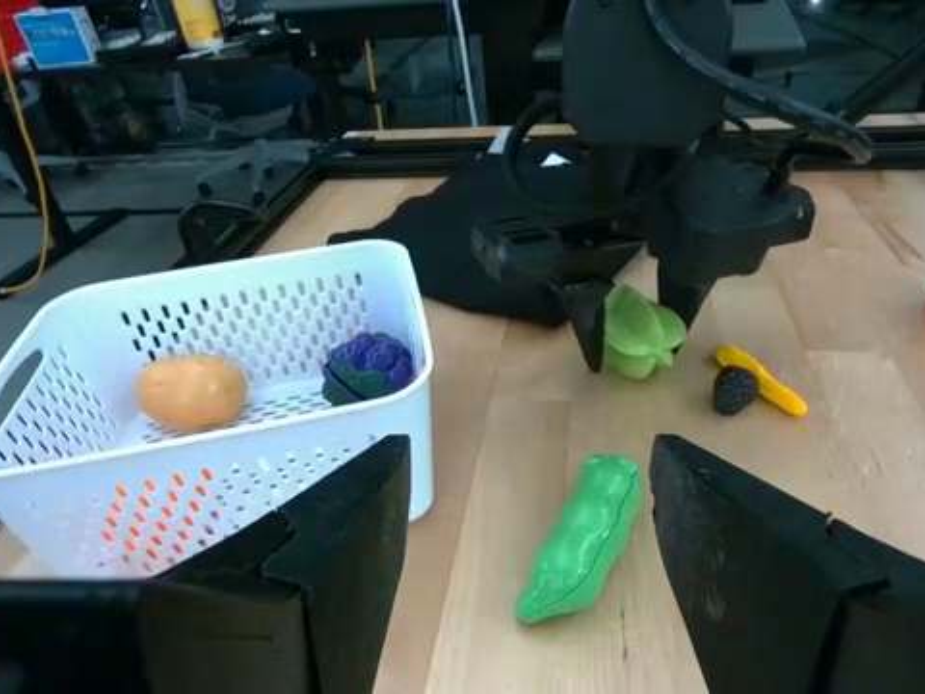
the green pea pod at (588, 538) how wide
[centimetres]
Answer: 2.7 cm
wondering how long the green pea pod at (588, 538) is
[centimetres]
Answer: 8.0 cm
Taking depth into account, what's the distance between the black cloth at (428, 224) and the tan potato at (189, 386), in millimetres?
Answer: 263 mm
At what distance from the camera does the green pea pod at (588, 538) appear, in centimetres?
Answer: 25.0 cm
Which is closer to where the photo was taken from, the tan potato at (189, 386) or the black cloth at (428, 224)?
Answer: The tan potato
